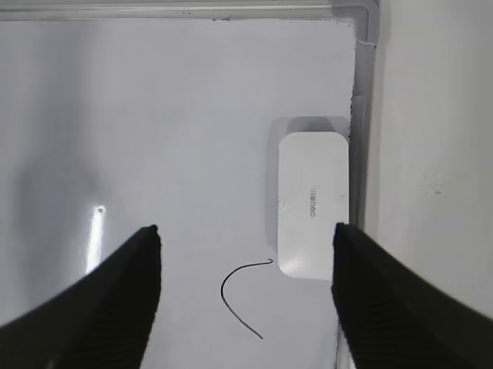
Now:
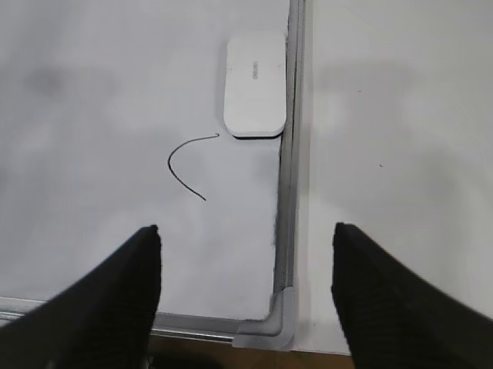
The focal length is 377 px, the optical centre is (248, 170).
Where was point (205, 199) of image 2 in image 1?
[261, 338]
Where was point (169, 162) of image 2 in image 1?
[222, 290]
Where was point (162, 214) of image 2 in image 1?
[220, 348]
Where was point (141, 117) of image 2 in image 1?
[189, 231]
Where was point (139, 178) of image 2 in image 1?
[195, 306]
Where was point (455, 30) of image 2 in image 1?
out of view
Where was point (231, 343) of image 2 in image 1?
out of view
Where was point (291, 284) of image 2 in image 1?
out of view
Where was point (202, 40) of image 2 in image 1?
[249, 128]
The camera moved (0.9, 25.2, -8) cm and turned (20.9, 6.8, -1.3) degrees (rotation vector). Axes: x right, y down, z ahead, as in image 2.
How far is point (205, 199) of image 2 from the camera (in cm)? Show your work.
In image 1: (261, 338)
Lens distortion: small
Without the rotation = (261, 338) rotated by (-20.9, -6.8, 1.3) degrees = (206, 547)
Shift in y = 547 - 199 = 348 px
Pixels from centre = 547 - 170 = 377 px
Depth = (focal length · move down - pixels from centre · move ahead) / shift = (377 · 25.2 - 377 · (-8)) / 348 = (9500.4 - (-3016)) / 348 = 12516.4 / 348 = 36.0 cm
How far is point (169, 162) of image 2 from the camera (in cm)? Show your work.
In image 1: (222, 290)
Lens distortion: small
Without the rotation = (222, 290) rotated by (-20.9, -6.8, 1.3) degrees = (160, 474)
Shift in y = 474 - 162 = 312 px
Pixels from centre = 474 - 170 = 304 px
Depth = (focal length · move down - pixels from centre · move ahead) / shift = (377 · 25.2 - 304 · (-8)) / 312 = (9500.4 - (-2432)) / 312 = 11932.4 / 312 = 38.2 cm
